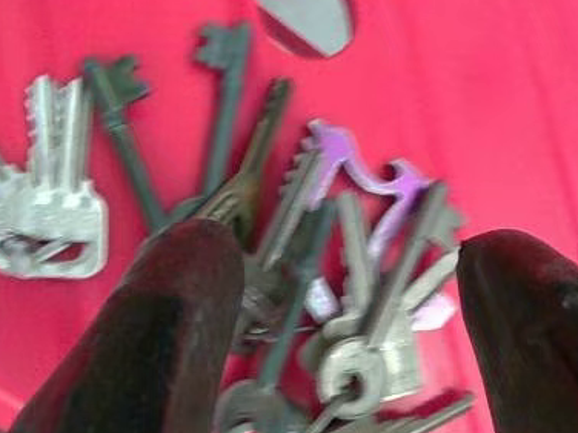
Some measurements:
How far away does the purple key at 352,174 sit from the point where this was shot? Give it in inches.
6.4 in
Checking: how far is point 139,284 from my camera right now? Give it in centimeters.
7.5 cm
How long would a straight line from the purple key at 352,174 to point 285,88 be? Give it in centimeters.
2.8 cm
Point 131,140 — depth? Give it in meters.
0.146 m
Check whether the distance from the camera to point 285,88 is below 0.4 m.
Yes
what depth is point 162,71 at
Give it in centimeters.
15.3 cm
